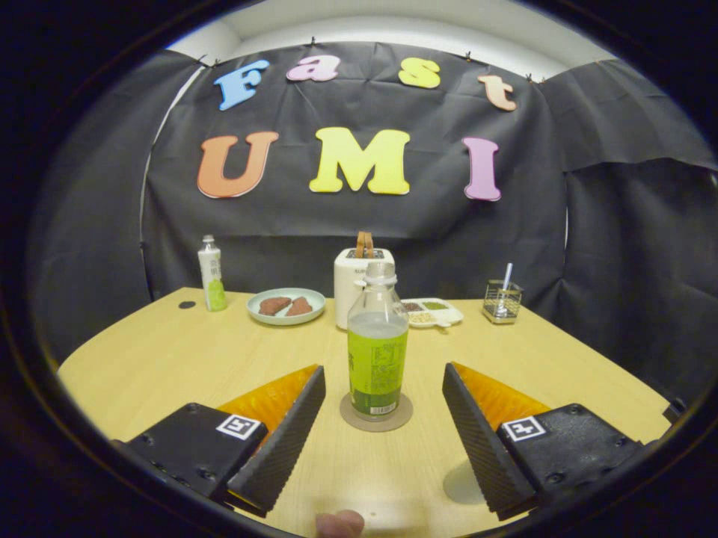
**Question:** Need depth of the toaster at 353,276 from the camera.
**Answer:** ~46.0cm

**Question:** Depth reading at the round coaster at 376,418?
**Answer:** ~22.9cm

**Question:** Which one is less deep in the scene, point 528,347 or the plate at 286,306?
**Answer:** point 528,347

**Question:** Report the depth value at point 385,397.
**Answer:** ~22.4cm

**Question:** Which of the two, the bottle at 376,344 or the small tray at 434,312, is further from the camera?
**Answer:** the small tray

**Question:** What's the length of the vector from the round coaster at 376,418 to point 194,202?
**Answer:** ~88.1cm

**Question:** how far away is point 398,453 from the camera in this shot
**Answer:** ~17.6cm

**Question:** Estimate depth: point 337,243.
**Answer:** ~73.8cm

